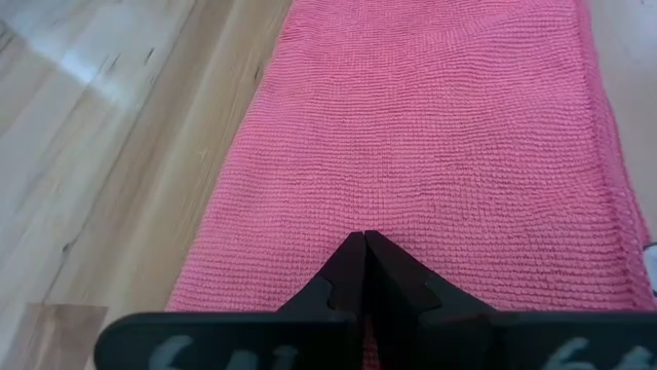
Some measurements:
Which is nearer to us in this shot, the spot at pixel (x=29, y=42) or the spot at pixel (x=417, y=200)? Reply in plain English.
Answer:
Between the spot at pixel (x=417, y=200) and the spot at pixel (x=29, y=42), the nearer to the camera turns out to be the spot at pixel (x=417, y=200).
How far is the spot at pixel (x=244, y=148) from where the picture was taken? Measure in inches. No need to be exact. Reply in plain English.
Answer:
The spot at pixel (x=244, y=148) appears at a camera distance of 6 inches.
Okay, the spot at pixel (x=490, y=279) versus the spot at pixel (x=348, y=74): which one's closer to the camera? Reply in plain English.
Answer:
Depth-wise, of the spot at pixel (x=490, y=279) and the spot at pixel (x=348, y=74), the nearer is the spot at pixel (x=490, y=279).
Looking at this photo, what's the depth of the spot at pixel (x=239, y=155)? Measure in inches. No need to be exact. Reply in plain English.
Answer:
The distance between the lens and the spot at pixel (x=239, y=155) is 6 inches.
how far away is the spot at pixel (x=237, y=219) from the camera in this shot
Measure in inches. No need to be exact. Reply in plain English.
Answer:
By my estimate, the spot at pixel (x=237, y=219) is 5 inches from the camera.
